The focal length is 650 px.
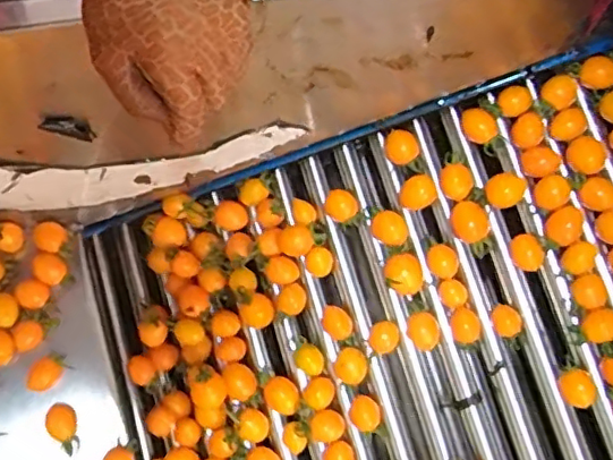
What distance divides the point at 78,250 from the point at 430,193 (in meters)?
0.303

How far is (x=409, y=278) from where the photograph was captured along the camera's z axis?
1.720 feet

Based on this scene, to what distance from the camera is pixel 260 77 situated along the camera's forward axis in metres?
0.443

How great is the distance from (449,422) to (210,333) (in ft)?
0.679

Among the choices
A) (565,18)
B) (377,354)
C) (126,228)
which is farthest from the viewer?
(126,228)

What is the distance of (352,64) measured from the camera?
0.449m

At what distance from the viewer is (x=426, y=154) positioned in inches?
21.47

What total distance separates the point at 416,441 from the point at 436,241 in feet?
0.528

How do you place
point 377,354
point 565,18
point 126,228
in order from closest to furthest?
1. point 565,18
2. point 377,354
3. point 126,228

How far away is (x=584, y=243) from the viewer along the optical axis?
0.504m

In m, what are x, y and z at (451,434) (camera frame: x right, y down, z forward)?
(0.113, 0.160, 0.523)

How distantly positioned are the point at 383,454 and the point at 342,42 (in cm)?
32.8

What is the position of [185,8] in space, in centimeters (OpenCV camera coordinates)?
(-6.4, -11.8, 34.1)

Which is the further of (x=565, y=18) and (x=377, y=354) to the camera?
(x=377, y=354)

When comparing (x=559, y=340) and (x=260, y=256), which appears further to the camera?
(x=260, y=256)

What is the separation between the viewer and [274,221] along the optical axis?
566 millimetres

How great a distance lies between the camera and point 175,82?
342 millimetres

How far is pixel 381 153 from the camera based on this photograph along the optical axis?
558 mm

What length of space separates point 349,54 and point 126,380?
1.119 feet

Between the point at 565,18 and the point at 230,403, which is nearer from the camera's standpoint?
the point at 565,18

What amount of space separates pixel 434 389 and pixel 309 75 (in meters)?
0.267

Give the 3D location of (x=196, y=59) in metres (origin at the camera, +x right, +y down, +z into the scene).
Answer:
(-0.059, -0.091, 0.343)

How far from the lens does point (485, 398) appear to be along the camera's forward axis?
51.9 centimetres
